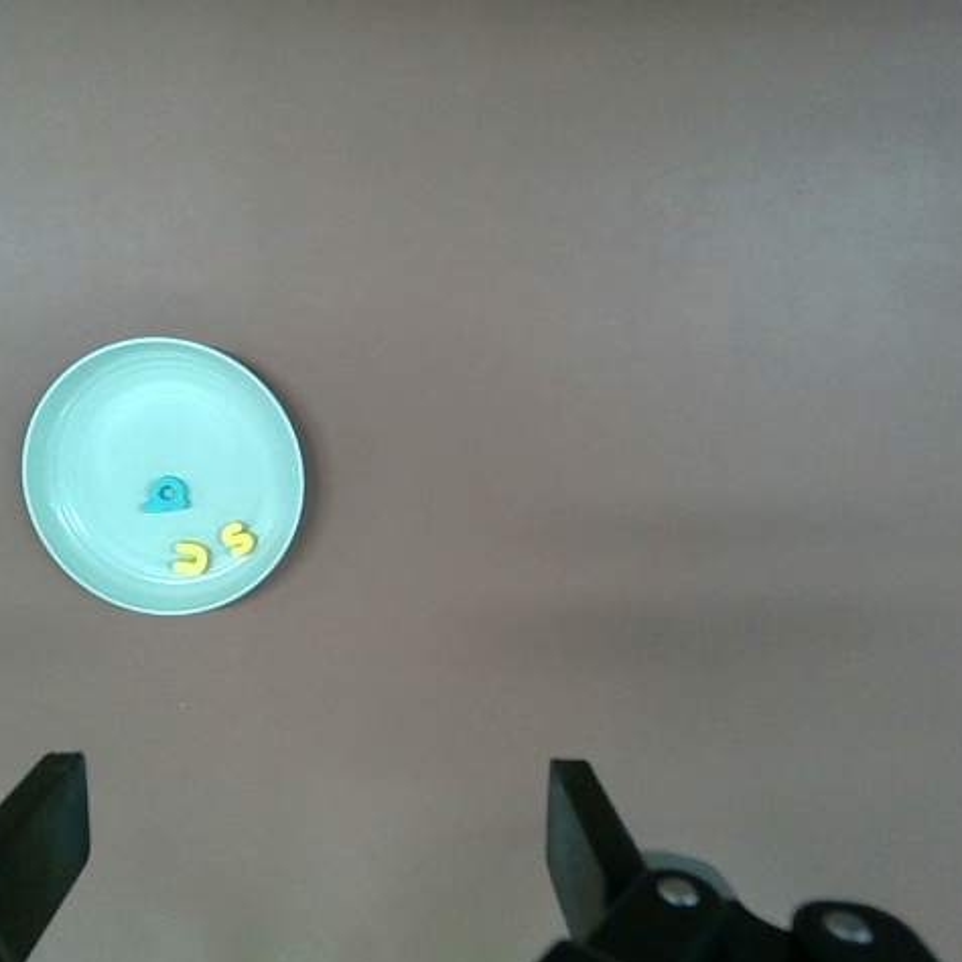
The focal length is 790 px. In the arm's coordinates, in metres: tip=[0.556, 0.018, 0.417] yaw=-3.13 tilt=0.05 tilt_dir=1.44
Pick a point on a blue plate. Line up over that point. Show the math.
Blue plate: at (161, 415)
Where the gripper would land: (359, 479)
Error right in the image ≈ -0.141 m
Error up in the image ≈ 0.050 m
Image right, in the arm's axes = (cos(yaw), sin(yaw)) = (cos(-3.13), sin(-3.13)) = (-1.000, -0.012)
Image up, in the arm's axes = (-sin(yaw), cos(yaw)) = (0.012, -1.000)
Move = error right × image right + error up × image up = -0.141 × (-1.000, -0.012) + 0.050 × (0.012, -1.000) = (0.142, -0.048) m
Goal = tip + move = (0.556, 0.018) + (0.142, -0.048) = (0.698, -0.030) m
Distance to move = √(0.142² + (-0.048)²) = 0.150 m
Lined up to begin with (within 0.02 m)? 0.150 ≥ 0.02, so no
